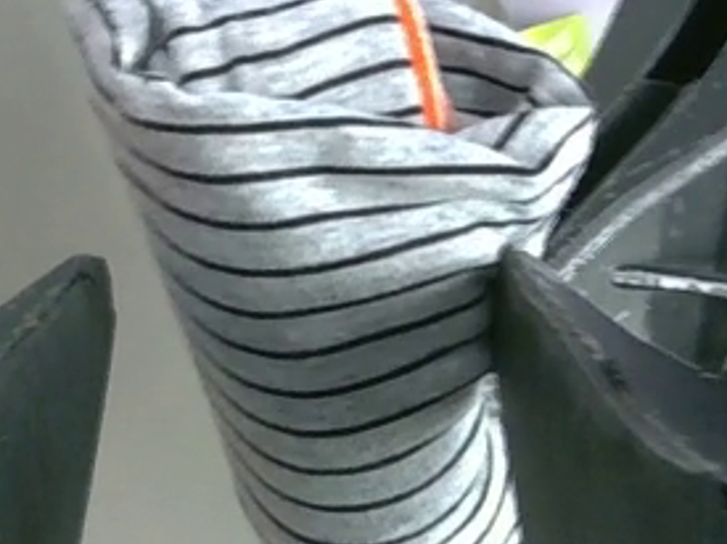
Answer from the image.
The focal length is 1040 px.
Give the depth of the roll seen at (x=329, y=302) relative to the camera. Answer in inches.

I'd estimate 5.4 inches.

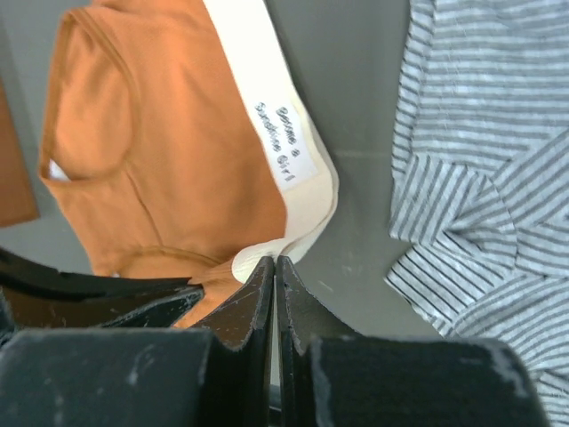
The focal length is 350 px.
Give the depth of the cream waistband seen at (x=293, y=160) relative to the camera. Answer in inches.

I'd estimate 8.6 inches.

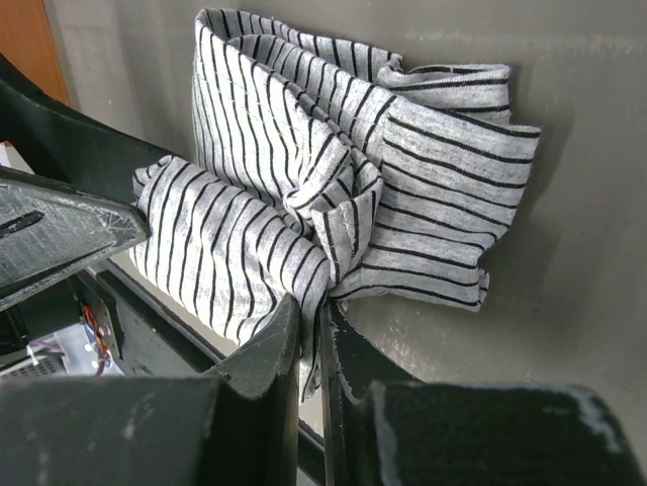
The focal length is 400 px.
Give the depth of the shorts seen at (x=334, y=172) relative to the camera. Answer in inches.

I'd estimate 4.4 inches.

